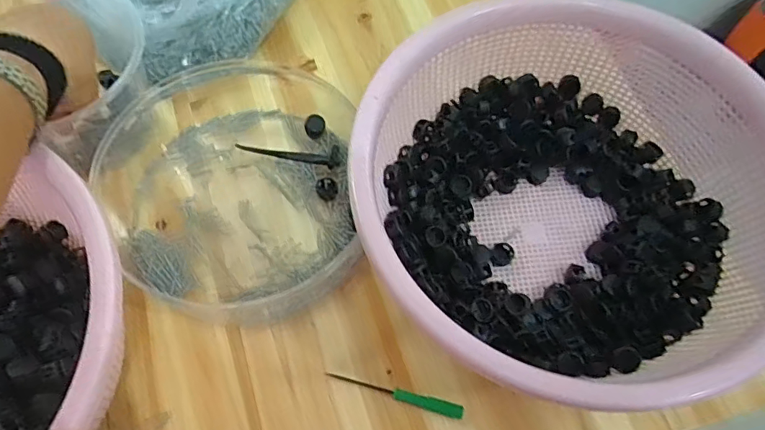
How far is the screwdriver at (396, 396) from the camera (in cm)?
34.0
